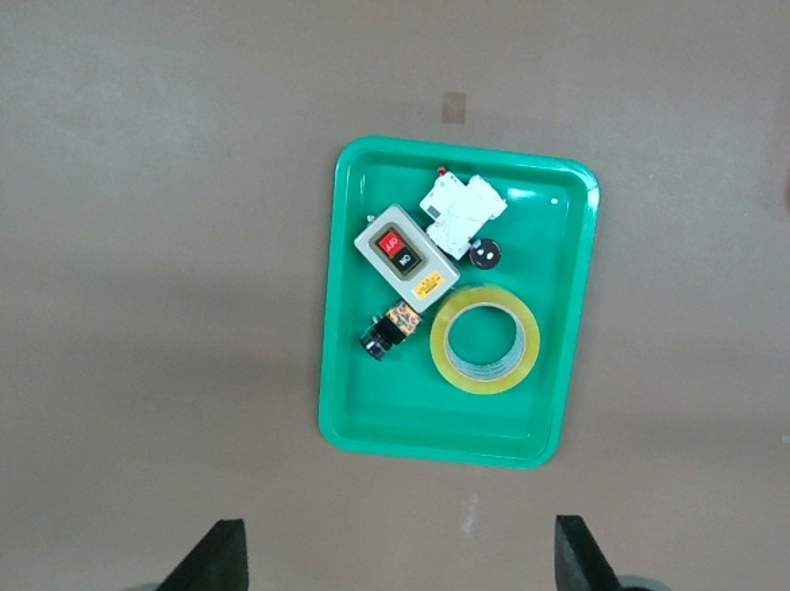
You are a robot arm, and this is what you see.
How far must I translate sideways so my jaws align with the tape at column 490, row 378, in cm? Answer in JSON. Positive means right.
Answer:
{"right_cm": 6.6}
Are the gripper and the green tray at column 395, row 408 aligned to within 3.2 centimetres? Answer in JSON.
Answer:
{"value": false}
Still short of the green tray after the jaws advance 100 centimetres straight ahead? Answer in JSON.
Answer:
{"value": false}
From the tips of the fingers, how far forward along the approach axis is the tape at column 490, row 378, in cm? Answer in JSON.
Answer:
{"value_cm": 37.5}
